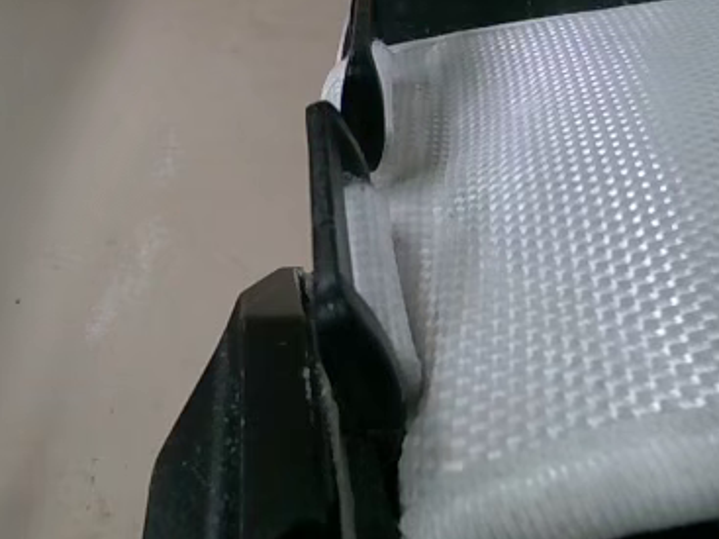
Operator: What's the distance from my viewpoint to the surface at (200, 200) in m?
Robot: About 0.17 m
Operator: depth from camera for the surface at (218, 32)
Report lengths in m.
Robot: About 0.20 m
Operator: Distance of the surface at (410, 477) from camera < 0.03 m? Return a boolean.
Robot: False
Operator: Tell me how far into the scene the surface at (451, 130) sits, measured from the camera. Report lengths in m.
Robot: About 0.09 m
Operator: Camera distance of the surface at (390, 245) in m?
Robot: About 0.07 m
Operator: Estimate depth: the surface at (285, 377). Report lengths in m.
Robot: About 0.06 m
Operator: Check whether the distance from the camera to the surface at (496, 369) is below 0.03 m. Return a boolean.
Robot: False
